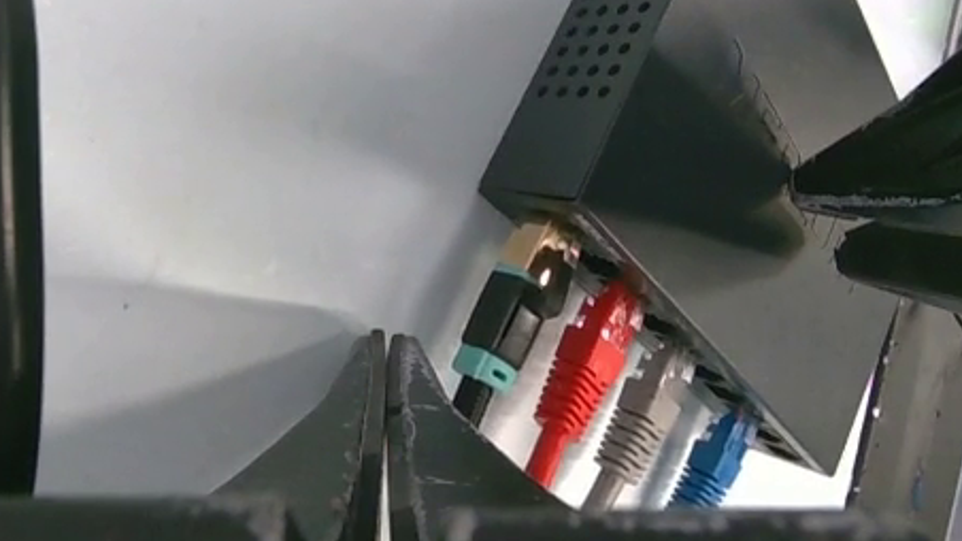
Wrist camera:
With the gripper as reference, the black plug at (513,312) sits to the right.
